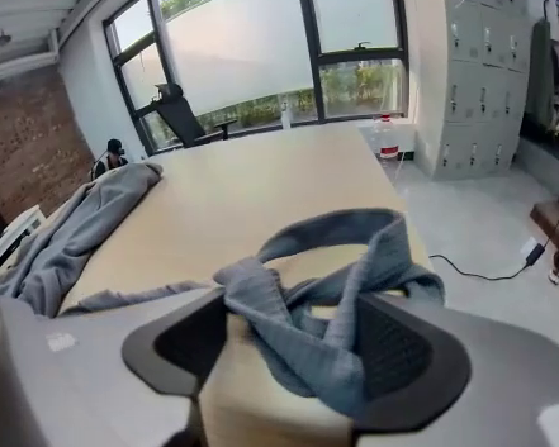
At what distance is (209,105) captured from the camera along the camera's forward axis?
1.93 m

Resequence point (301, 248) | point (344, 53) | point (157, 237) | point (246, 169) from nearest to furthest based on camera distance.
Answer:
point (301, 248)
point (157, 237)
point (246, 169)
point (344, 53)

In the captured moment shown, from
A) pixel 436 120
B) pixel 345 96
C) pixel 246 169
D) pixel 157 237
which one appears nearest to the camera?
pixel 157 237

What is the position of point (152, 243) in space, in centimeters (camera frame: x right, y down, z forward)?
(-14.9, 2.7, 20.6)

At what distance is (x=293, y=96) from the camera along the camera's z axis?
1.71 metres

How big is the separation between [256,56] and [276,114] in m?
0.65

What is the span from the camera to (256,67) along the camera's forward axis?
1562mm

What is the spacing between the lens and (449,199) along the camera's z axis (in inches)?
43.11

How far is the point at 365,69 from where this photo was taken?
4.481 ft

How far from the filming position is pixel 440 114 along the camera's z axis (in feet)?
3.08

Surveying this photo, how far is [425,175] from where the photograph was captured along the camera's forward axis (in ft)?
4.39

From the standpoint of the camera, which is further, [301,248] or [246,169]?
[246,169]

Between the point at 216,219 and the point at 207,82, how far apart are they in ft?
7.56

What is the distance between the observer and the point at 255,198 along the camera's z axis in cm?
23.1

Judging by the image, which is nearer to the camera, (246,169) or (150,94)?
(246,169)

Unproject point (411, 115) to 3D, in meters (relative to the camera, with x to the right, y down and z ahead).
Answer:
(1.250, -1.001, 1.396)

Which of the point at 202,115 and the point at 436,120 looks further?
the point at 202,115

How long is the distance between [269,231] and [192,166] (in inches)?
12.19

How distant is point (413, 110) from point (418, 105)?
0.386 feet

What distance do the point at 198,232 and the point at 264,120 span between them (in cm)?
210.3

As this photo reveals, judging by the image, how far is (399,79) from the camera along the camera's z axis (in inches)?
52.87

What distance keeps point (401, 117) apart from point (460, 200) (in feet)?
3.47

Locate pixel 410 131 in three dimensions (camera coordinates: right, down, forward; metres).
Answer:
(1.156, -0.800, 1.348)
